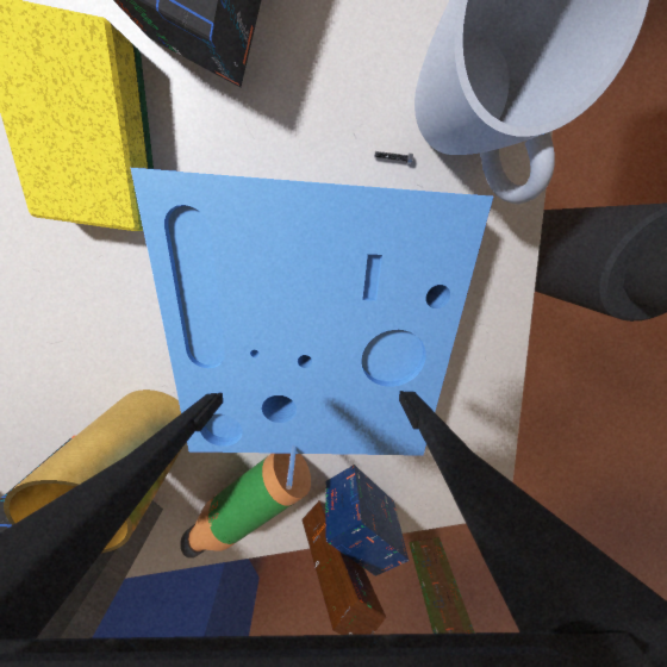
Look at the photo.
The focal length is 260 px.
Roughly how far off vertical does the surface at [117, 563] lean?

0°.

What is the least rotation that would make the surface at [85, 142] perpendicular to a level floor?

90°.

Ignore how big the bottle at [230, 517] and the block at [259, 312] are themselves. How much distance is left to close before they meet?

2.2cm.

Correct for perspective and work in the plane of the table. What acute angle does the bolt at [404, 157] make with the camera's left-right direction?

6°.

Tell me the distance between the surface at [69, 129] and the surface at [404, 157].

19.9cm.

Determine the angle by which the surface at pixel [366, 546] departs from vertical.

90°.

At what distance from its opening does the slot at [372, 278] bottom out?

0.5cm.

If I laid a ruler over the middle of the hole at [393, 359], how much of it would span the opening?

4.9cm.

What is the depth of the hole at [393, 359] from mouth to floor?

0.8cm.

